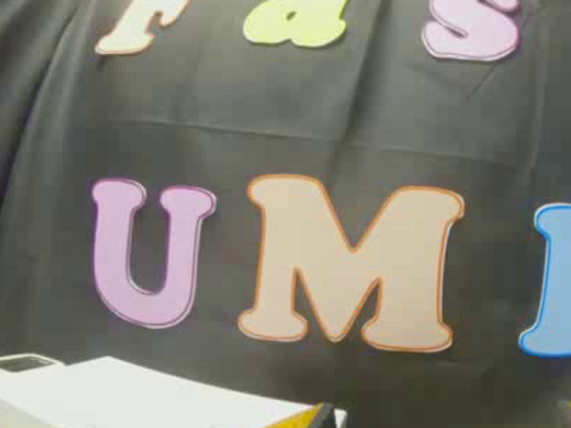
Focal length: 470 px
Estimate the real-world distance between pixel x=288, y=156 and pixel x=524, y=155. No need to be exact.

approx. 429mm

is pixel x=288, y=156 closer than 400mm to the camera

no

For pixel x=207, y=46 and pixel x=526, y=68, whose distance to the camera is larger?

pixel x=207, y=46

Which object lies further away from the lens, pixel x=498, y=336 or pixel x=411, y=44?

pixel x=411, y=44

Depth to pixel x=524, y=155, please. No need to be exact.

approx. 722mm

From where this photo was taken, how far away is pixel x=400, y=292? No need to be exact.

approx. 728mm

